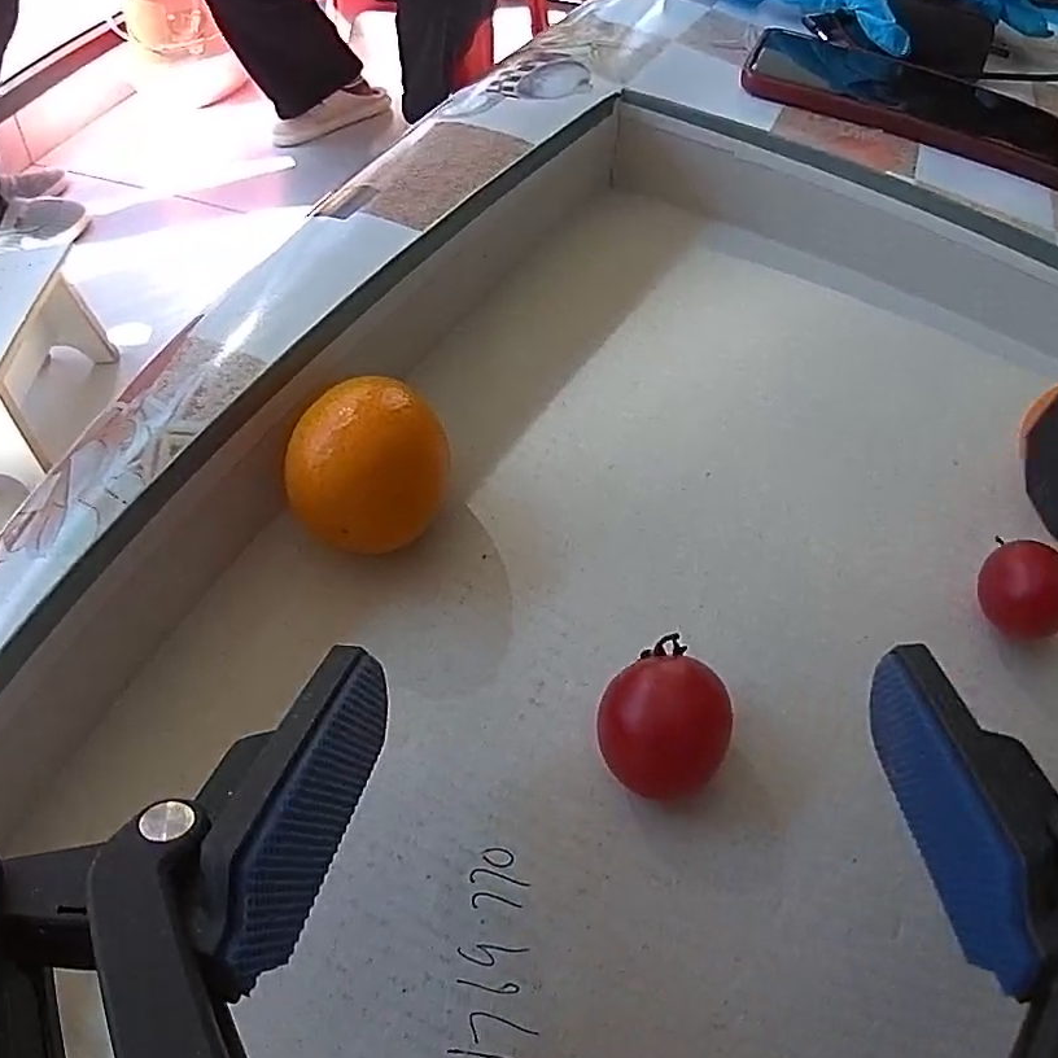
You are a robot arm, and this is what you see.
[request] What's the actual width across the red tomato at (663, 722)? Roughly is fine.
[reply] ~24 millimeters
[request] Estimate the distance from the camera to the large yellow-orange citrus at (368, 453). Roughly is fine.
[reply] ~143 millimeters
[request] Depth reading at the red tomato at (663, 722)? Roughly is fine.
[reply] ~125 millimeters
